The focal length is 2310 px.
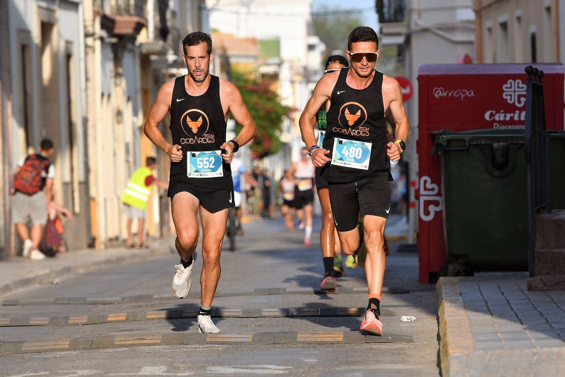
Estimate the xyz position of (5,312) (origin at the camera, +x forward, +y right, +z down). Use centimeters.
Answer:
(2108, -253, 113)

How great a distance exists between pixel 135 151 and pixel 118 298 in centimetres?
3701

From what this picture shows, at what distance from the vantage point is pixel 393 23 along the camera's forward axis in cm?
7237

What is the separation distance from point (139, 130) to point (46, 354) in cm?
4585

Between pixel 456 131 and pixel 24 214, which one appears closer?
pixel 456 131

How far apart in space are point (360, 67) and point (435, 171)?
5.65m

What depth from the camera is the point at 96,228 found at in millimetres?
47312

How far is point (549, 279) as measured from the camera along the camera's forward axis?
56.8ft

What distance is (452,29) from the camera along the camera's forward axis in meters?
67.1

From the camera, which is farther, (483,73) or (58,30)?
(58,30)

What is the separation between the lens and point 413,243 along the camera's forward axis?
3737 cm

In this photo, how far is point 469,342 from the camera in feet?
40.6

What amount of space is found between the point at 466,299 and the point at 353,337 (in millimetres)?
1722

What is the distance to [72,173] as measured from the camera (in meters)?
45.9

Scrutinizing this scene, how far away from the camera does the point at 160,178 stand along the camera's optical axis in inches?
2628

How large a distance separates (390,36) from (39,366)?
59905 millimetres

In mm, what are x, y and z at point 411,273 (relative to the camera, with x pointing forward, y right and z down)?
(25219, 1406, 933)

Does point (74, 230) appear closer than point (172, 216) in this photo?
No

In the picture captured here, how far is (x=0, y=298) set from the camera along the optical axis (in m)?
24.7

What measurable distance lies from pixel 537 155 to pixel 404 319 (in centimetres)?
199

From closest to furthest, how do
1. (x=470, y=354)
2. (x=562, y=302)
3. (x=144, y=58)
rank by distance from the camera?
1. (x=470, y=354)
2. (x=562, y=302)
3. (x=144, y=58)

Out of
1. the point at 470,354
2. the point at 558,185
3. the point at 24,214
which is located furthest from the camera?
the point at 24,214

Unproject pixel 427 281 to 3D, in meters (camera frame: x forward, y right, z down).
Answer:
(21.89, 1.37, 0.88)
